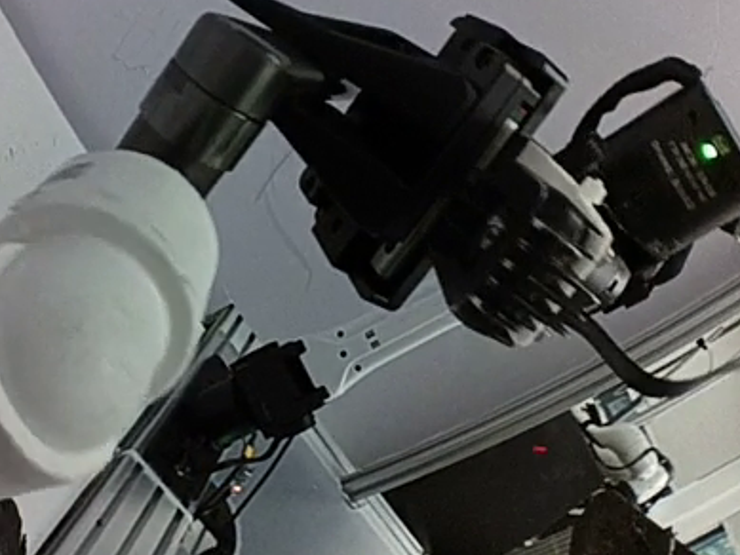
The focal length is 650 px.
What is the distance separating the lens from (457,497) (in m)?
1.55

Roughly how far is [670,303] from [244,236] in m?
0.53

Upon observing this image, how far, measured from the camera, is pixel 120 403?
7.3 centimetres

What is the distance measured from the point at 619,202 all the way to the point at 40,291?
21.8cm

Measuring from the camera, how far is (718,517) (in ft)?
14.80

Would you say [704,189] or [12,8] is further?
[12,8]

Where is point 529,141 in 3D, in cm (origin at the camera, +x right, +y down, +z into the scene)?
(5.2, -4.3, 20.3)

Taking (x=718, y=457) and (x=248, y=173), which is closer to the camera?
(x=248, y=173)

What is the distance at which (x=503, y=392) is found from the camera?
0.82 meters

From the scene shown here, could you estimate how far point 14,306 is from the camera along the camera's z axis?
66mm

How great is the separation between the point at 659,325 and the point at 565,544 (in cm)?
234.4

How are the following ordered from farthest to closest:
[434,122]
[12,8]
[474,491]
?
[474,491], [12,8], [434,122]

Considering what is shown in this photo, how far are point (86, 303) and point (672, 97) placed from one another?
0.23 m

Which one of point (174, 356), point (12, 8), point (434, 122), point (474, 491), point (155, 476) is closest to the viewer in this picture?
point (174, 356)

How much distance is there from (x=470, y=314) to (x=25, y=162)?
600 mm

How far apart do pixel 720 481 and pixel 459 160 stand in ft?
17.52

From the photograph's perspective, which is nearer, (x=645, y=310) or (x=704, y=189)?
(x=704, y=189)

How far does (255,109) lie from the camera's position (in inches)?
5.36

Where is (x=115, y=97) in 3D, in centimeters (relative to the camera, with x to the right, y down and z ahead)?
(-30.2, -21.1, 70.7)

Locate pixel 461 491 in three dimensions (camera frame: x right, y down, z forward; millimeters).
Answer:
(230, 529, 1541)

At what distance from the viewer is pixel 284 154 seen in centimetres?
72.9

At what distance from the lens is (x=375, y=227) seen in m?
0.20

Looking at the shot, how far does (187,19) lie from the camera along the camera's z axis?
2.216 ft
